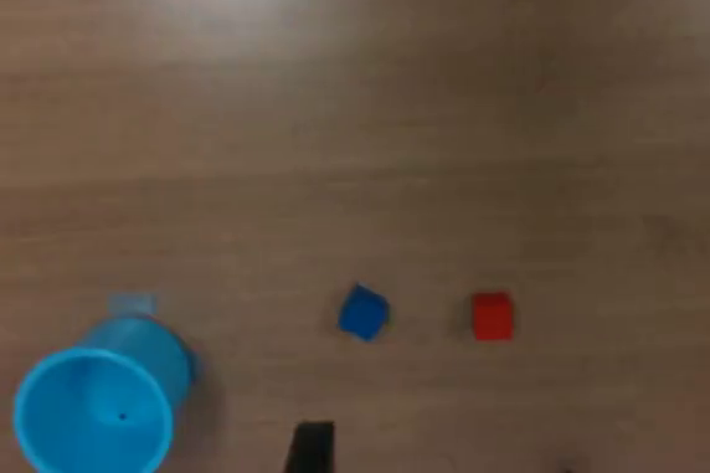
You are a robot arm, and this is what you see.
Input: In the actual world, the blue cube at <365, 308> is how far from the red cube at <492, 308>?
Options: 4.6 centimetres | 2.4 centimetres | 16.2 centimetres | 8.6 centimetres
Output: 8.6 centimetres
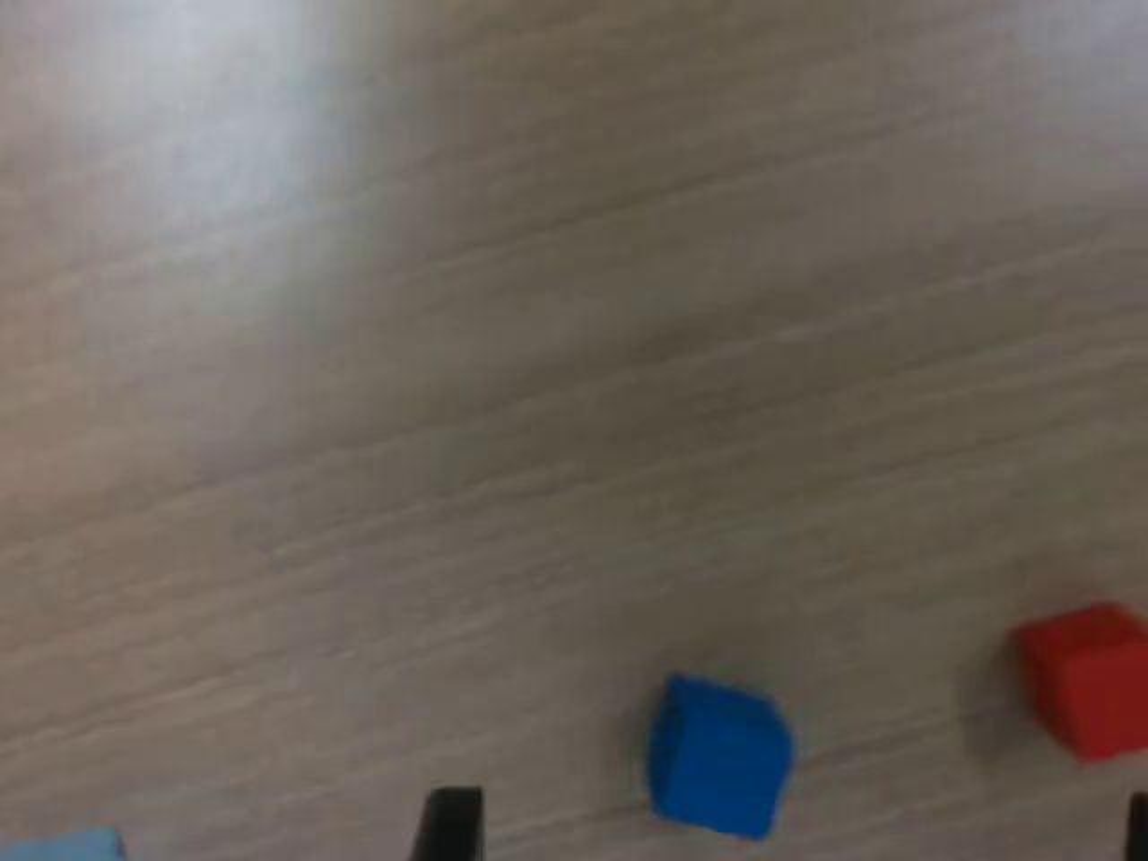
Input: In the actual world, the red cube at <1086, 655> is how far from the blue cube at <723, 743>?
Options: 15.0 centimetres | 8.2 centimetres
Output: 8.2 centimetres
